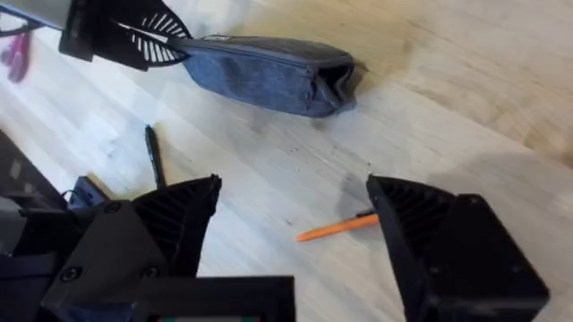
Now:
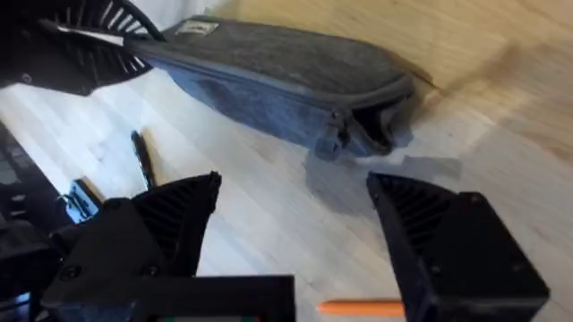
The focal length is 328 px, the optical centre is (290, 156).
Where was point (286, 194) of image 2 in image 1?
[272, 156]
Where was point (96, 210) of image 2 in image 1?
[99, 201]
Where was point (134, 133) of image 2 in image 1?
[148, 126]
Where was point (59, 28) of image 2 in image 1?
[129, 26]
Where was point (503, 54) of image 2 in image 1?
[404, 49]
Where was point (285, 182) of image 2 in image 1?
[271, 148]
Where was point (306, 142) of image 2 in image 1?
[289, 101]
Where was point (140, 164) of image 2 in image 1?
[150, 150]
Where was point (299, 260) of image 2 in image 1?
[281, 206]
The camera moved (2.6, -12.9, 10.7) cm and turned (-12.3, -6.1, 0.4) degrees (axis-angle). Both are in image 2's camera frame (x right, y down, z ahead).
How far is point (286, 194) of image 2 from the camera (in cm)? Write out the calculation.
Match in image 1: (272, 156)
Lens distortion: small
Without the rotation = (272, 156) rotated by (12.3, 6.1, -0.4) degrees = (307, 84)
Parallax in y = 84 - 194 = -110 px
Pixels from centre = 84 - 156 = -72 px
Depth = (focal length * move down - pixels from centre * move ahead) / parallax = (328 * (-12.9) - (-72) * 10.7) / (-110) = (-4231.2 - (-770.4)) / (-110) = -3460.8 / (-110) = 31.5 cm
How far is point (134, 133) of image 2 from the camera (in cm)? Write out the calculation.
Match in image 1: (148, 126)
Lens distortion: small
Without the rotation = (148, 126) rotated by (12.3, 6.1, -0.4) degrees = (182, 56)
Parallax in y = 56 - 133 = -77 px
Pixels from centre = 56 - 156 = -100 px
Depth = (focal length * move down - pixels from centre * move ahead) / parallax = (328 * (-12.9) - (-100) * 10.7) / (-77) = (-4231.2 - (-1070)) / (-77) = -3161.2 / (-77) = 41.1 cm
